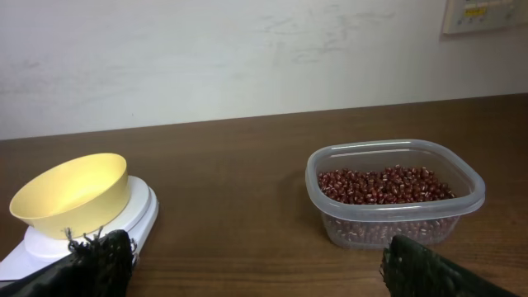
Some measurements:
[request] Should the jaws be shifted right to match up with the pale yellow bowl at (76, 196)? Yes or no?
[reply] No.
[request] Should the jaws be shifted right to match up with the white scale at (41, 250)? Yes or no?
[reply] No.
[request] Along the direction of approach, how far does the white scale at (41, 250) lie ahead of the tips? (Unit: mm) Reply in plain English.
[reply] Counting only the direction the gripper points, the white scale at (41, 250) is ahead of the jaw tips by 142 millimeters.
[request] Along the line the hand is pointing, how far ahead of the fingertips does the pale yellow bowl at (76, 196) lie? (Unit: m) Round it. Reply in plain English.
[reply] The remaining forward travel before the fingers are even with the pale yellow bowl at (76, 196) is 0.22 meters.
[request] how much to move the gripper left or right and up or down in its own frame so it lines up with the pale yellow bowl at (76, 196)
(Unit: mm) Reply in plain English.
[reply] Aligning the claw with the pale yellow bowl at (76, 196) in the gripper's frame takes 248 millimeters left and 134 millimeters down.
